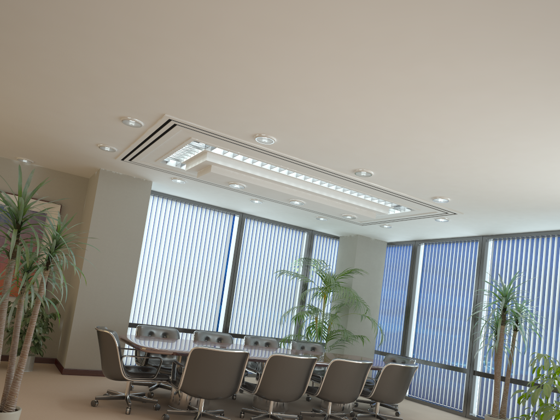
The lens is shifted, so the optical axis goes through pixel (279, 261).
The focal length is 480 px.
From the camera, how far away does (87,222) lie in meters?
7.36

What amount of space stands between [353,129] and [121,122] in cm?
245

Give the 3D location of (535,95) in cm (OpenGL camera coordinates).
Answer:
(179, 116, -337)

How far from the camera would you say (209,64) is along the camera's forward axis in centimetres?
357

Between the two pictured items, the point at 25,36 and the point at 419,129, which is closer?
the point at 25,36

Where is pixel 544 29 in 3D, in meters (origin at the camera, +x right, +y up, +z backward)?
(1.46, 1.28, -2.66)

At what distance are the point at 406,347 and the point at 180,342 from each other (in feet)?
16.1

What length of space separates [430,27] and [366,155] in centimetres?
229

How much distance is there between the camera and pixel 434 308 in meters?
8.95

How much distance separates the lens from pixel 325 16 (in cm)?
281

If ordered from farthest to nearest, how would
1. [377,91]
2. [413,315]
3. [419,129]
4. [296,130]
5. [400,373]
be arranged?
[413,315] > [400,373] > [296,130] > [419,129] > [377,91]

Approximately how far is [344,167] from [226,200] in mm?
3185

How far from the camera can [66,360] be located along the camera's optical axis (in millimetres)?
6884

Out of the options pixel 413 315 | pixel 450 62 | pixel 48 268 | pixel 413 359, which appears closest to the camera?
pixel 450 62

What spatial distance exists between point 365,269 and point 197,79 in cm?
660

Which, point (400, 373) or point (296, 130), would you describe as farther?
point (400, 373)

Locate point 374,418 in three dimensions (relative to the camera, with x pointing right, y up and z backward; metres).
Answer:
(1.34, -2.22, -6.82)

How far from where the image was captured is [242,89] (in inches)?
154

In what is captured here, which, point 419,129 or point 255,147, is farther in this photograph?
point 255,147

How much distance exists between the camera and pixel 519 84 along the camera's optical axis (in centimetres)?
326

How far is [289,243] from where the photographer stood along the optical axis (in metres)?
9.76

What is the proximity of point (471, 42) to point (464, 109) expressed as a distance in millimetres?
910

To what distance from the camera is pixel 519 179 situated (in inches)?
203
